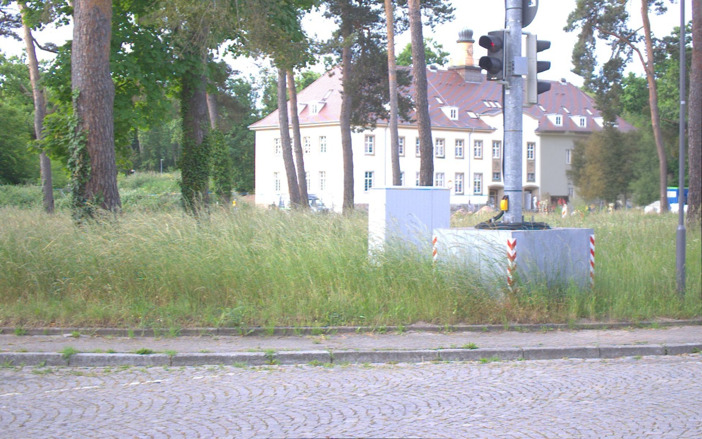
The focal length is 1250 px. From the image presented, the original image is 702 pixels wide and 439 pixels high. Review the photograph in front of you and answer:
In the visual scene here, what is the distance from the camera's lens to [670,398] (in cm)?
989

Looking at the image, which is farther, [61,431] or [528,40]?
[528,40]

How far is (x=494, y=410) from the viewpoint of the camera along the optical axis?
928 centimetres

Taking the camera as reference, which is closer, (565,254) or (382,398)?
(382,398)

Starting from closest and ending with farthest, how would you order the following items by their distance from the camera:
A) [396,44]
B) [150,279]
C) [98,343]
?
[98,343]
[150,279]
[396,44]

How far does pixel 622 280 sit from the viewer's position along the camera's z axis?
598 inches

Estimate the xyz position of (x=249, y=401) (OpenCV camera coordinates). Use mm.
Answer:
(-756, 1410, 9571)

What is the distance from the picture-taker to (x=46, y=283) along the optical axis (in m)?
14.5

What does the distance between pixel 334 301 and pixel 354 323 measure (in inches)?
22.5

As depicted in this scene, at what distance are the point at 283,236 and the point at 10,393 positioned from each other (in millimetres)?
6769

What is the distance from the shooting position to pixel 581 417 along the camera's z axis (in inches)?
352

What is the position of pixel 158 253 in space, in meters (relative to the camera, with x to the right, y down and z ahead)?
(-2.17, 0.44, 14.29)

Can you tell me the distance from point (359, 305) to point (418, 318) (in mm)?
697

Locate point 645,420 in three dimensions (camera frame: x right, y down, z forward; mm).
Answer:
(2072, 1425, 8747)

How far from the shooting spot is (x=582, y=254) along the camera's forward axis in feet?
49.1

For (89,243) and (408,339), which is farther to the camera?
(89,243)

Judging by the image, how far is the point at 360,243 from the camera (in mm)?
15012

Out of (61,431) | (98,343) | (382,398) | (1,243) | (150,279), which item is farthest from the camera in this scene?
(1,243)

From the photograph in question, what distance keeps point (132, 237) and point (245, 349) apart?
9.23ft

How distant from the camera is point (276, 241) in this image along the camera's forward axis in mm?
15616

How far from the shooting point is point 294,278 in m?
14.6

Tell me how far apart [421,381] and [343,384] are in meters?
0.72

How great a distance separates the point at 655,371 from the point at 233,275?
5.11 m
